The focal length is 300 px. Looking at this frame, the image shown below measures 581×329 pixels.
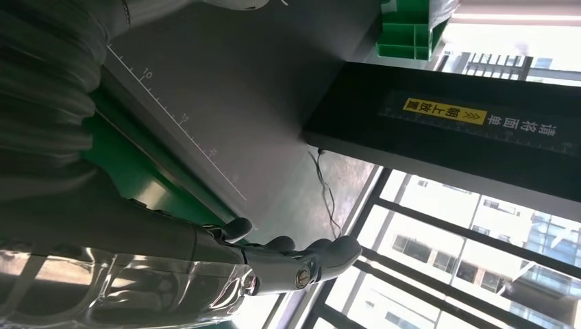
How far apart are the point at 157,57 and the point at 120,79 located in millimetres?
34

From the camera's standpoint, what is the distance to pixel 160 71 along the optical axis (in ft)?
0.763

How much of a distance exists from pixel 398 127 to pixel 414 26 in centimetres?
27.5

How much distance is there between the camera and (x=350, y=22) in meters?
0.448

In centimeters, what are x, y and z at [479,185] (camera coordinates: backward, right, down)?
(-31.7, 20.6, 1.8)

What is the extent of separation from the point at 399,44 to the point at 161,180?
502 millimetres

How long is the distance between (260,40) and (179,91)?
10.9 centimetres

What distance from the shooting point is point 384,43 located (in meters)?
0.585

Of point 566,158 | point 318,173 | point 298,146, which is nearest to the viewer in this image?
point 566,158

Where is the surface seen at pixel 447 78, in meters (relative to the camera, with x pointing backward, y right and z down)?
(-0.379, 0.205, -0.116)

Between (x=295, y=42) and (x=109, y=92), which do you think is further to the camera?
(x=295, y=42)

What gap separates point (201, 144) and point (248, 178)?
85mm

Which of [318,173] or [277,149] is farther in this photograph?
[318,173]

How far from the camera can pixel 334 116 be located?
40.8cm

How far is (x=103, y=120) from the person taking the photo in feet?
0.813

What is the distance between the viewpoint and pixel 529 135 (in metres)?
0.307

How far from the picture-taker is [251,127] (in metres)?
0.333

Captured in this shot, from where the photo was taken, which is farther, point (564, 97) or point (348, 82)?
point (348, 82)

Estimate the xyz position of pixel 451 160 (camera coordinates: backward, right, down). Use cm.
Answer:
(-32.5, 17.9, -0.9)

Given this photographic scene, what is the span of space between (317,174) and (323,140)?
16.5cm

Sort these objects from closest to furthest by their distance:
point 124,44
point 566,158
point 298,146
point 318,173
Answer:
point 124,44
point 566,158
point 298,146
point 318,173

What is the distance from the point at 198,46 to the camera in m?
0.253

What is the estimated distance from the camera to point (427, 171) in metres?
0.347
